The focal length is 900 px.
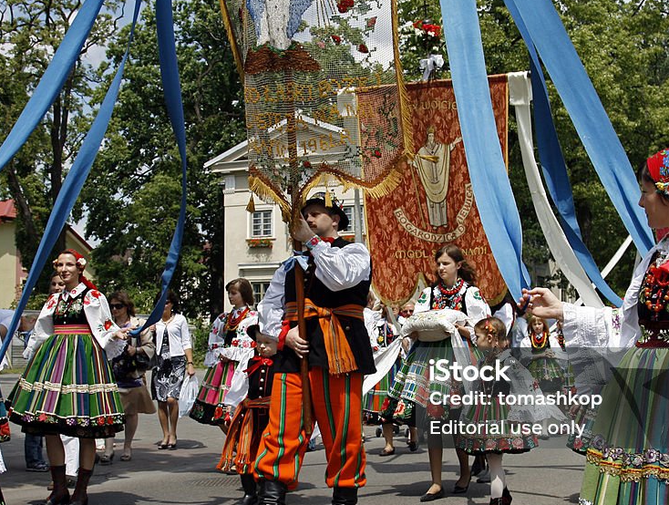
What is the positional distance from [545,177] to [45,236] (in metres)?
3.12

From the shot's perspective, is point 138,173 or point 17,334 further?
point 138,173

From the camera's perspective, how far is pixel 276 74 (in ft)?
18.8

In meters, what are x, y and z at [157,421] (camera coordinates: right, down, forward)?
(-2.82, 2.69, 14.21)

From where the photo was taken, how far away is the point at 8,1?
91.7 feet

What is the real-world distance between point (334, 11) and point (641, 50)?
23.2m

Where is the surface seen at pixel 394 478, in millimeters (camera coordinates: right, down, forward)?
(565, 2133, 8445)

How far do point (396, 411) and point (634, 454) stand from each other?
4340 mm

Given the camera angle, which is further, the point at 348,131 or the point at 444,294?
the point at 444,294

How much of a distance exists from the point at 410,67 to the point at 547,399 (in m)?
13.5

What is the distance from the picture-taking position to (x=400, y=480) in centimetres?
826

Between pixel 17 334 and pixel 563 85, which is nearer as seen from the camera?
pixel 563 85

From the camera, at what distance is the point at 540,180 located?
662 cm

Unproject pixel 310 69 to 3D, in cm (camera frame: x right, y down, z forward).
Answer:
(-15, -115, 569)

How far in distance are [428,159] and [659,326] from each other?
24.9ft

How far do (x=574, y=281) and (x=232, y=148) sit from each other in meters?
30.5

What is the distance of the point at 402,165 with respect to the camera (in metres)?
5.71

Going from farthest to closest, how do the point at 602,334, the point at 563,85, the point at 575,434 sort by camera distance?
1. the point at 575,434
2. the point at 563,85
3. the point at 602,334

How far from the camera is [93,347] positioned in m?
7.14

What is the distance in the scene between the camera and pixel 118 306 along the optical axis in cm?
987

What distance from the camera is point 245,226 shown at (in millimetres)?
35731

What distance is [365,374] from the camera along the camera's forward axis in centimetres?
587

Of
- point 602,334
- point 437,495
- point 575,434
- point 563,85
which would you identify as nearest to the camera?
point 602,334
